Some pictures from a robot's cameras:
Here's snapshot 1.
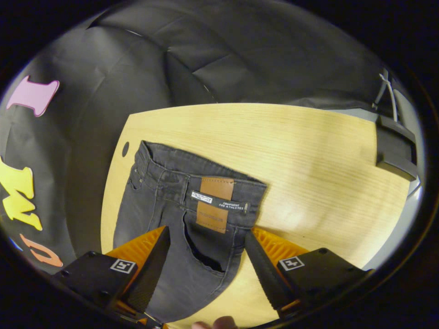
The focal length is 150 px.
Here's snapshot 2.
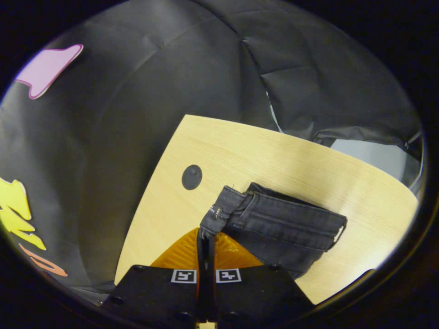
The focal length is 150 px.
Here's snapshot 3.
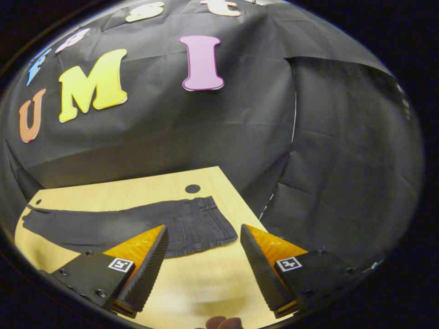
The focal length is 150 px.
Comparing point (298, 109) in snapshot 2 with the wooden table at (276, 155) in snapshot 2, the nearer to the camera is the wooden table at (276, 155) in snapshot 2.
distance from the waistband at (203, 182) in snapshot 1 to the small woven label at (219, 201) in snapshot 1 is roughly 3.5 centimetres
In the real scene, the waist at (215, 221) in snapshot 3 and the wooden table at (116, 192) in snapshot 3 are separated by 42.1 centimetres, point to point.
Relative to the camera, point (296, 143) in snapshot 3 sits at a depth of 68.9 centimetres.
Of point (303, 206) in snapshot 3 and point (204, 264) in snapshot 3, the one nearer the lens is point (204, 264) in snapshot 3.
